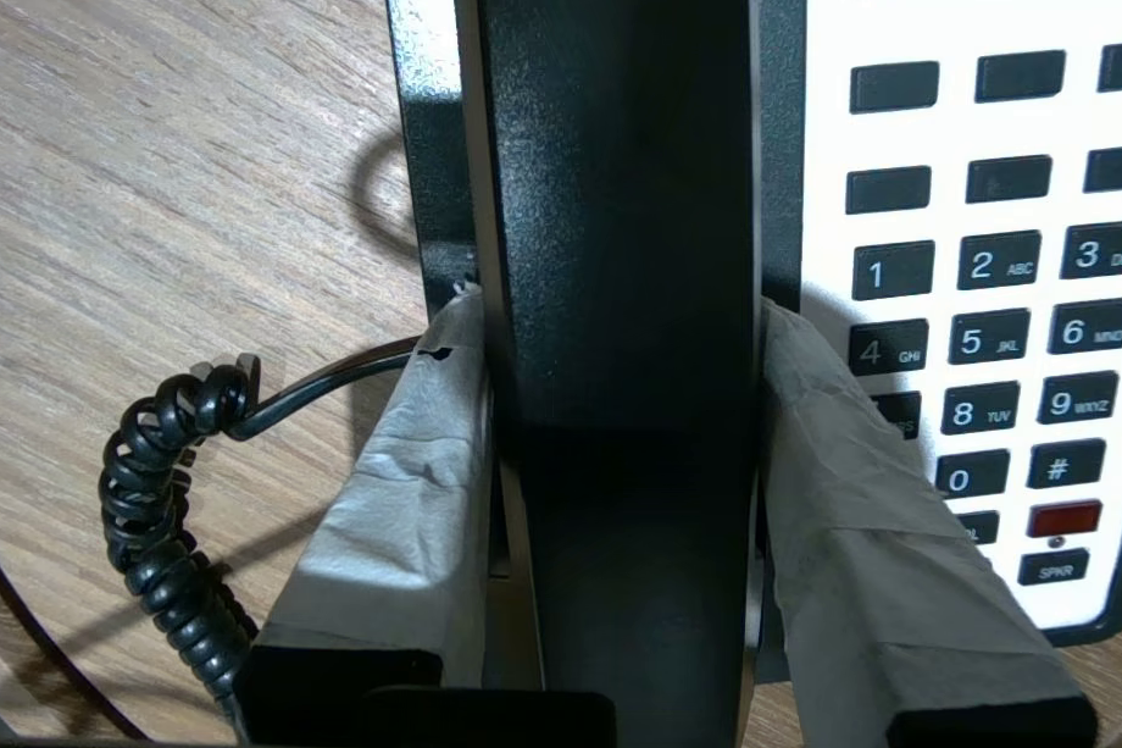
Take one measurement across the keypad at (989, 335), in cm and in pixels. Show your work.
Physical size ≈ 1.5 cm
Edges: (950, 340), (1027, 332)
Size in pixels = √((1027 − 950)² + (340 − 332)²) = 77 px
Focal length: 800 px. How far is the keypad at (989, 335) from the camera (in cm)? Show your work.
Depth = focal length × physical size ÷ size in pixels = 800 × 1.5 ÷ 77 = 15.6 cm
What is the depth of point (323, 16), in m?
0.178
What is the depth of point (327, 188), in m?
0.187
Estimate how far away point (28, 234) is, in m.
0.185
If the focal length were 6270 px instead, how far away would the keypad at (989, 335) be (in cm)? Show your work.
Depth = focal length × physical size ÷ size in pixels = 6270 × 1.5 ÷ 77 = 122.1 cm
